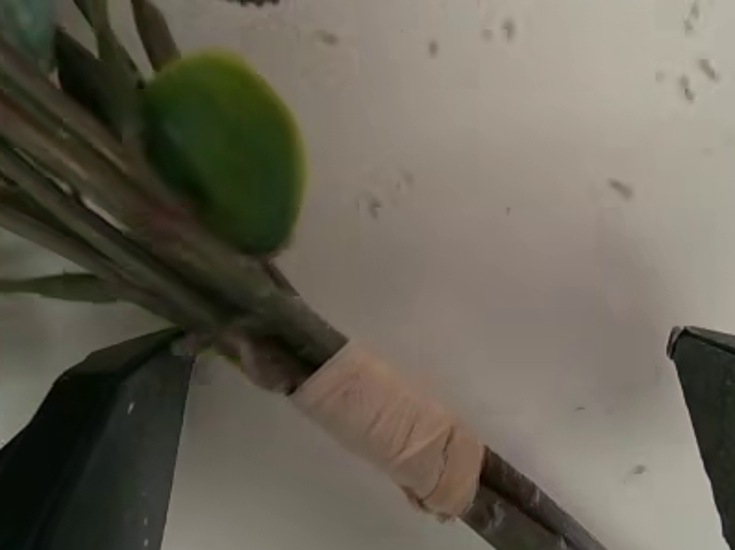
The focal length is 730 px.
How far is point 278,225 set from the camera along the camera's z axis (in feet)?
0.34

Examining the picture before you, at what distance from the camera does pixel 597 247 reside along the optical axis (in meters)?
0.12

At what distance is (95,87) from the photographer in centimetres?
9.5

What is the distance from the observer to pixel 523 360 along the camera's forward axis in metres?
0.12

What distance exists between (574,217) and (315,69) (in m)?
0.05

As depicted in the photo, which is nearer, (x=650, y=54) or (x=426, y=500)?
(x=426, y=500)

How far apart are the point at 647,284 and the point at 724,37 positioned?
46mm

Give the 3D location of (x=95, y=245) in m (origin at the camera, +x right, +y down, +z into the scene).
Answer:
(-0.036, -0.004, 0.096)

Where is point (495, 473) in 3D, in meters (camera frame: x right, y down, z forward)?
(0.018, 0.028, 0.102)

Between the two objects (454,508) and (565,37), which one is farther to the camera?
(565,37)

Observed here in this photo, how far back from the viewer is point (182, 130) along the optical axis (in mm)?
96

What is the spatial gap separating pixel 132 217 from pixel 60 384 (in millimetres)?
25

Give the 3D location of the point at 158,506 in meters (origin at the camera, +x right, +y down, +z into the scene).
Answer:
(-0.025, 0.028, 0.086)

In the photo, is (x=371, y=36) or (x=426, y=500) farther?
(x=371, y=36)

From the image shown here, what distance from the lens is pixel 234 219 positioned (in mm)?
99

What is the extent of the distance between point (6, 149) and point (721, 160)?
0.361ft

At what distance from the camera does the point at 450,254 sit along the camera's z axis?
0.12m

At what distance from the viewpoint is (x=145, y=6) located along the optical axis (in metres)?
0.11

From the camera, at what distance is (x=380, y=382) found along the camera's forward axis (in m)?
0.10

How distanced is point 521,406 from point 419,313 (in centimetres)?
2.2
